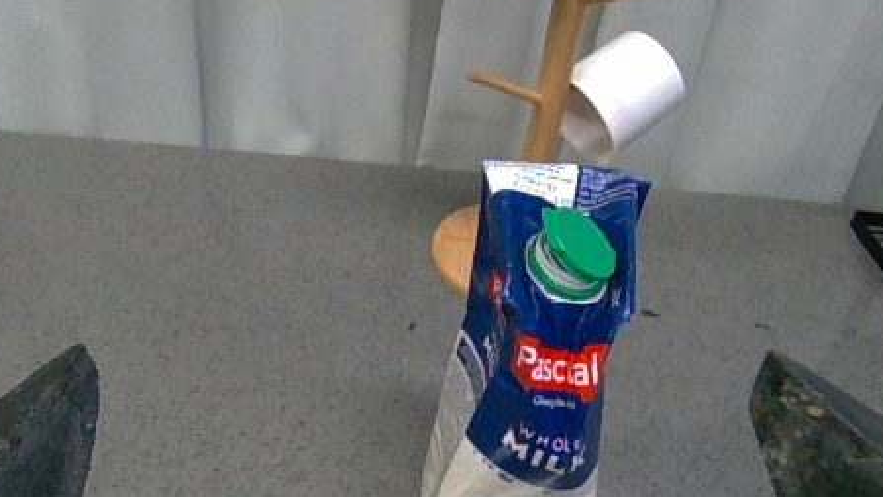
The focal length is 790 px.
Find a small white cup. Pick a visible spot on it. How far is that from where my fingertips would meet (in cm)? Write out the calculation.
Where the fingertips would meet: at (415, 397), depth ≈ 10.2 cm
Small white cup: at (624, 87), depth ≈ 50.8 cm
Forward = object depth - fingertip depth = 50.8 - 10.2 = 40.6 cm
Right of the fingertips ≈ 17.2 cm
Down from the fingertips ≈ -11.5 cm
Total distance = sqrt(forward^2 + right^2 + down^2) = sqrt(40.6^2 + 17.2^2 + (-11.5)^2) = 45.6 cm
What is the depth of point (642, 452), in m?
0.45
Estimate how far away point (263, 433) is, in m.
0.45
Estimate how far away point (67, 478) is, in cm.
9.1
